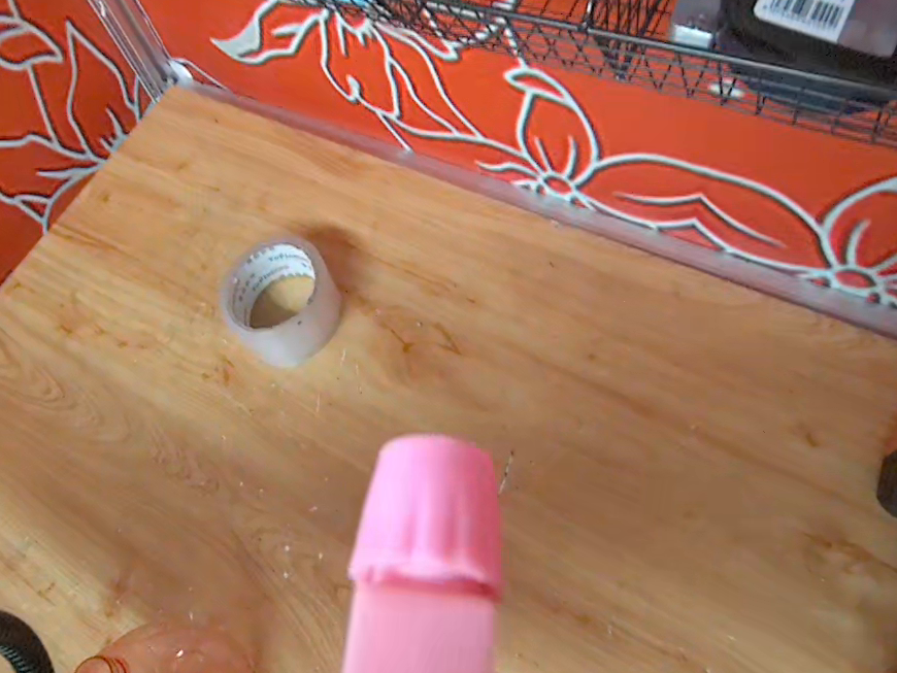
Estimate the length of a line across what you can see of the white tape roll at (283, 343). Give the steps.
Physical size ≈ 10.4 cm
Edges: (243, 258), (326, 341)
Size in the image = sqrt((326 - 243)^2 + (341 - 258)^2) = 117 px
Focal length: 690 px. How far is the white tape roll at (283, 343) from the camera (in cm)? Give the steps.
Depth = focal length * physical size / size in the image = 690 * 10.4 / 117 = 61.3 cm
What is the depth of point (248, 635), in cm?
48.8
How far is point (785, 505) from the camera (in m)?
0.447
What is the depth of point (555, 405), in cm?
51.4
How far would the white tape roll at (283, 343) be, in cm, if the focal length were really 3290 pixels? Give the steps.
Depth = focal length * physical size / size in the image = 3290 * 10.4 / 117 = 292.4 cm
